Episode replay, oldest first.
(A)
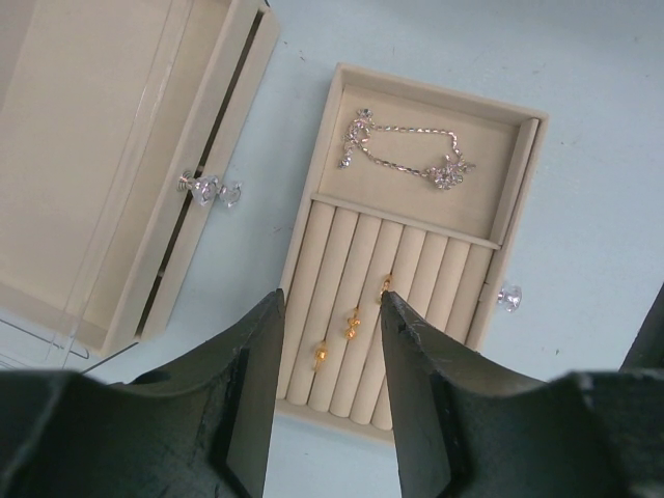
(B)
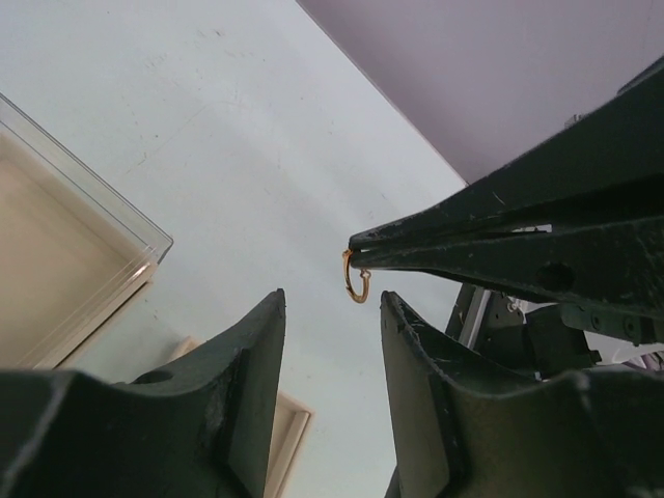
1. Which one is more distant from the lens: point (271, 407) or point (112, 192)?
point (112, 192)
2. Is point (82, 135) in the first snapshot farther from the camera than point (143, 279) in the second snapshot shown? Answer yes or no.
No
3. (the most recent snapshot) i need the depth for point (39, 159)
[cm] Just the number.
26.9
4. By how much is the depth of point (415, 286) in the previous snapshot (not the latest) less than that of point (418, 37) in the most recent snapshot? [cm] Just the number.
35.0
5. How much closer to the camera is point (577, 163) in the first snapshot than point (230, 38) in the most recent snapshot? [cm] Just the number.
22.8
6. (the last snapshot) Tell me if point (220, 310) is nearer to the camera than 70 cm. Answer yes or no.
Yes
